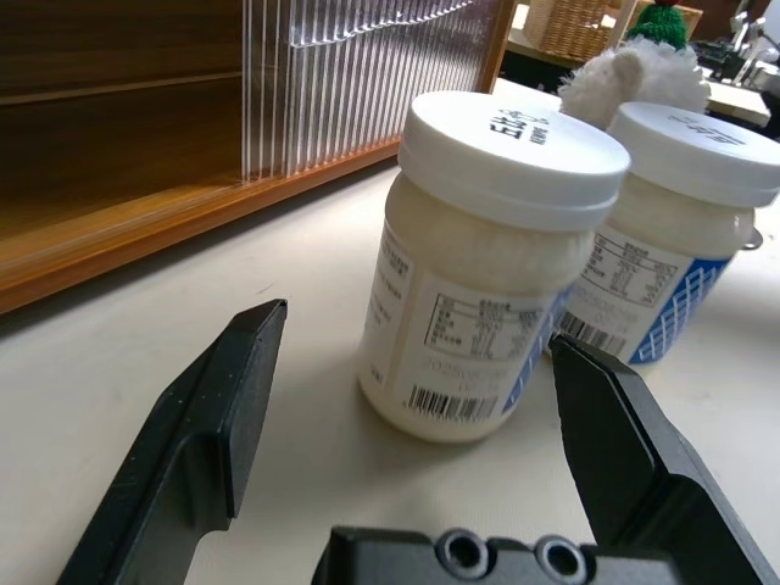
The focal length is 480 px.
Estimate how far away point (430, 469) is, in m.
0.150
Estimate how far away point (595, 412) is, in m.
0.089
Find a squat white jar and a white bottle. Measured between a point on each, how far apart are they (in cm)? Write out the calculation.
Squat white jar: pixel (502, 191), depth: about 11.0 cm
White bottle: pixel (702, 171), depth: about 14.7 cm
Offset across the image: about 7.2 cm
Depth offset = 14.7 - 11.0 = 3.7 cm
Straight-line distance = sqrt(offset across the image^2 + depth offset^2) = sqrt(7.2^2 + 3.7^2) = 8.1 cm
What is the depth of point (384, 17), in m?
0.252
